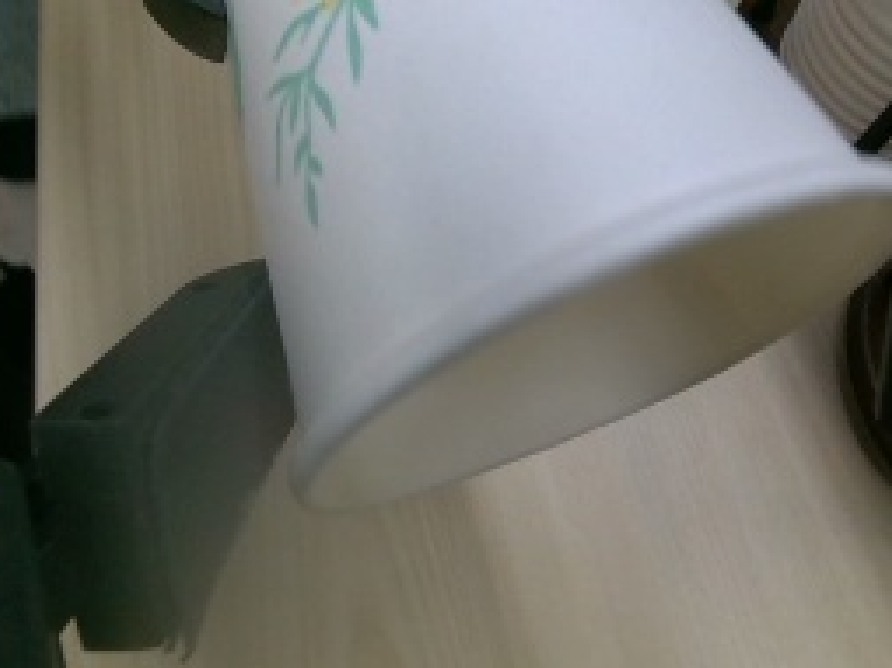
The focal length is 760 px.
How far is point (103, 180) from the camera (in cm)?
22.1
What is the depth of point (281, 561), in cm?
18.0
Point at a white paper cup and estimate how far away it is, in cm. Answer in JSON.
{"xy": [568, 201], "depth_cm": 5.5}
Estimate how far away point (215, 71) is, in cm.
24.1
